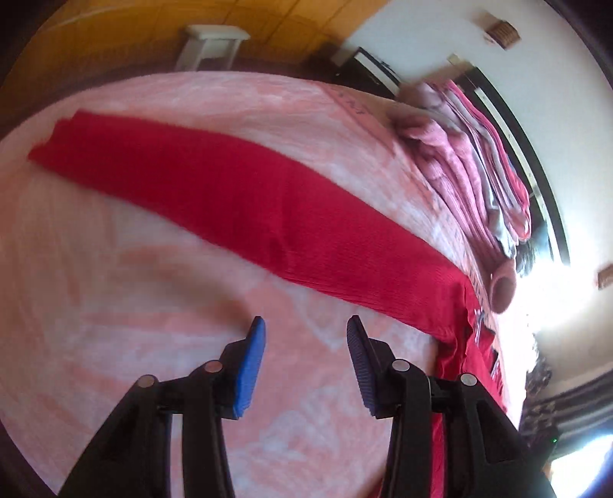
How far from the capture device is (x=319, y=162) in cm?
21.1

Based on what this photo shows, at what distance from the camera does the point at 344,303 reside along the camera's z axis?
0.163 m

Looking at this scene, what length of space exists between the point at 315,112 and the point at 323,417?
328 mm

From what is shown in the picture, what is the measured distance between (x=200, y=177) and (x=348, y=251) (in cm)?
11.9

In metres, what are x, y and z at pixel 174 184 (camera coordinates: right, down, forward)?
(-0.077, -0.045, 0.117)

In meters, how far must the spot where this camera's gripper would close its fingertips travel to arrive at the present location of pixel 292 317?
0.010

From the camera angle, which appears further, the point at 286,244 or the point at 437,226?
the point at 437,226

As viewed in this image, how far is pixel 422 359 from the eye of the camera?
0.197 meters

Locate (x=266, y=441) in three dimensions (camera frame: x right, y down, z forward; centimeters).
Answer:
(-2.2, 9.8, 9.9)

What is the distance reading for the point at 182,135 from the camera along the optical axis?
0.129m

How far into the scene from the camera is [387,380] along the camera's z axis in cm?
7.2

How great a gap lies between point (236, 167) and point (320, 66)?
203.8 centimetres

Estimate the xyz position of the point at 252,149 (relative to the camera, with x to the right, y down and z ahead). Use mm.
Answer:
(-41, -84, 159)

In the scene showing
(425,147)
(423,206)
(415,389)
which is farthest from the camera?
(425,147)

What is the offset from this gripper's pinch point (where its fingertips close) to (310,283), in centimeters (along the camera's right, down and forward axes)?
(0.3, -2.0, 2.1)

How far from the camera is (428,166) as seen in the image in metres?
0.375

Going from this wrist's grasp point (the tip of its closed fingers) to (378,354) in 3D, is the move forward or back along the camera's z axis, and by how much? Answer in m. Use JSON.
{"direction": "back", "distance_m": 0.045}

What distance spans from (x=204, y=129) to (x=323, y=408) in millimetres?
220

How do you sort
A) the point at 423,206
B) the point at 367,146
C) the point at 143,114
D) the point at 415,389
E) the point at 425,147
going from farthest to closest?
1. the point at 425,147
2. the point at 423,206
3. the point at 367,146
4. the point at 143,114
5. the point at 415,389

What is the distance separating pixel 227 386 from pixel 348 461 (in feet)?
0.401

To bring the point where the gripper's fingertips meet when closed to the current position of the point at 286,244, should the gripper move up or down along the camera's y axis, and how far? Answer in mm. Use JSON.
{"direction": "up", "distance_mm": 45}

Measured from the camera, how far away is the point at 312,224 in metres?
0.168

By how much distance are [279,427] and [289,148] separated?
214 millimetres

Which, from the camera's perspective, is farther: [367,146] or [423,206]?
[423,206]

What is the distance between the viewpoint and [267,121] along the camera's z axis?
7.91 inches

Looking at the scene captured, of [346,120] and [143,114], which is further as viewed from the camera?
[346,120]

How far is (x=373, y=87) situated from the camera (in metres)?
1.158
